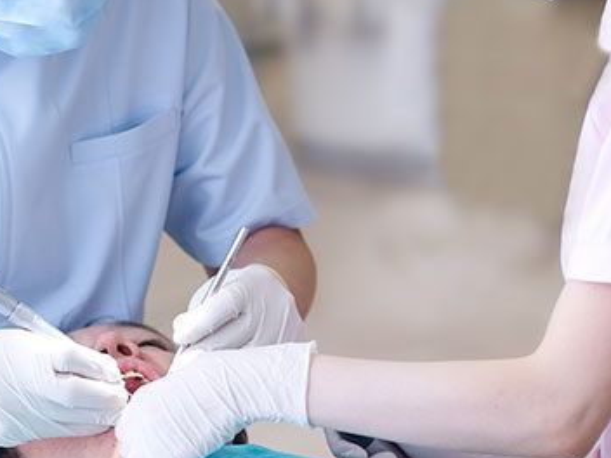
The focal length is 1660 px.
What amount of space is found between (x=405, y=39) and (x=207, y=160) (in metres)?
3.21

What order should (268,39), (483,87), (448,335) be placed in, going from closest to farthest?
(448,335), (483,87), (268,39)

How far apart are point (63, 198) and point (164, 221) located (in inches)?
6.0

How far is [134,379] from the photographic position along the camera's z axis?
1.55m

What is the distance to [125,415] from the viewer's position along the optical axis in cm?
139

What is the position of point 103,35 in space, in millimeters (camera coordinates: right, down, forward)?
(-203, -195, 1655)

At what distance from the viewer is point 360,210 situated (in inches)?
170

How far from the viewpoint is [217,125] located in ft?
5.69

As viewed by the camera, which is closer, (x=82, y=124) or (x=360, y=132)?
(x=82, y=124)

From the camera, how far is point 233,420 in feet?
4.39

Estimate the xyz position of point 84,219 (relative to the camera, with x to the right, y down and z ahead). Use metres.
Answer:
(-0.22, -0.01, 1.64)

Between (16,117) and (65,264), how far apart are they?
0.54 feet

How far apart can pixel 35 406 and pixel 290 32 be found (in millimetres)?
4210

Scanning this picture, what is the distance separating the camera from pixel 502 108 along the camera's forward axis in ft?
14.0

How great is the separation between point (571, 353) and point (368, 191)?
3.25 m

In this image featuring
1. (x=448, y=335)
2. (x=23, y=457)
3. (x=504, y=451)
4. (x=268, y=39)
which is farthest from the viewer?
(x=268, y=39)

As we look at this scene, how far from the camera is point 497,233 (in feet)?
13.3

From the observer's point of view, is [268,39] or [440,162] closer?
[440,162]

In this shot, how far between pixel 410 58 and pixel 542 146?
2.38 feet

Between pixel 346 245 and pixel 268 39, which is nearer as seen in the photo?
pixel 346 245

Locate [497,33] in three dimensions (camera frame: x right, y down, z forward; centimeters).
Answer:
(49, -50, 425)

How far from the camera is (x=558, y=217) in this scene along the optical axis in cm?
406

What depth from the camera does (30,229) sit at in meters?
1.58
